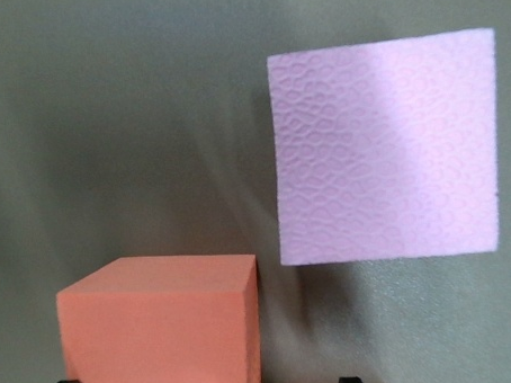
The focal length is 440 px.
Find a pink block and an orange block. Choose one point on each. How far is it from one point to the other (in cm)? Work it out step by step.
Pink block: pixel (386, 123), depth ≈ 11.6 cm
Orange block: pixel (161, 333), depth ≈ 13.2 cm
Difference in the image plane ≈ 8.7 cm
Depth difference = 13.2 - 11.6 = 1.6 cm
Total distance = √(difference in the image plane² + depth difference²) = √(8.7² + 1.6²) = 8.8 cm
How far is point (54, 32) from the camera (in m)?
0.183
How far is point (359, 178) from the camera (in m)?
0.118
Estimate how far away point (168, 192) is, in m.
0.186
